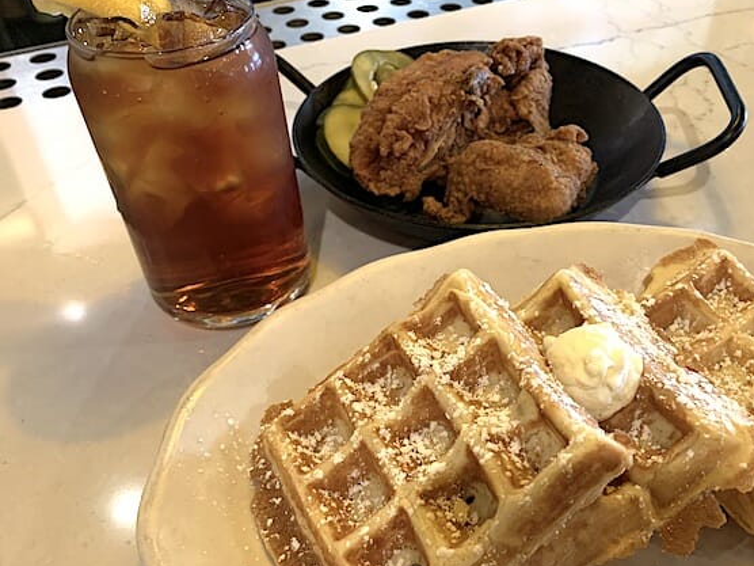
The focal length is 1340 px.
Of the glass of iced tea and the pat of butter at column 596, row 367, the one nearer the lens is the pat of butter.
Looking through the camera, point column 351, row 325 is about 538 millimeters away.
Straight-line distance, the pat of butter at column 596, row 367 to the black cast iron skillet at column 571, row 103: 258 millimeters.
